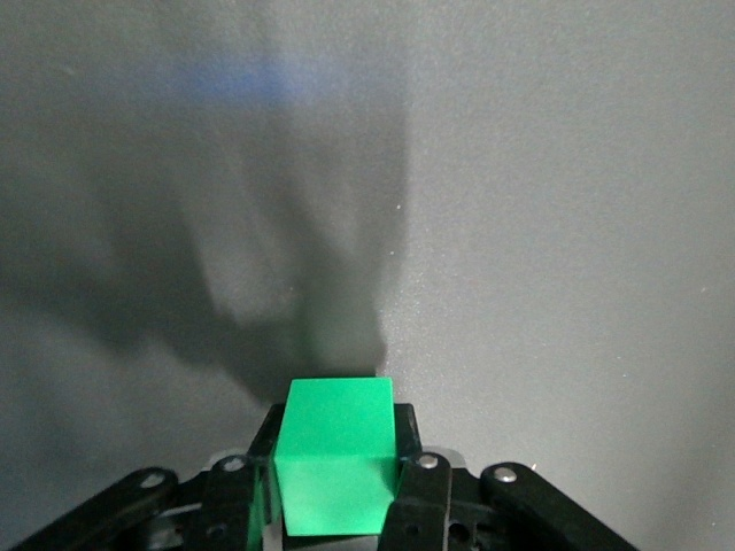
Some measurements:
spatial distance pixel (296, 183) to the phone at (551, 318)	not in the image
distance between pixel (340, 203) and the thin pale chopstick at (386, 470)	thin pale chopstick not visible
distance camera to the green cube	127 mm
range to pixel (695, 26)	135 mm
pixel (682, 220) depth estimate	169 mm
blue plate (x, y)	not in the image
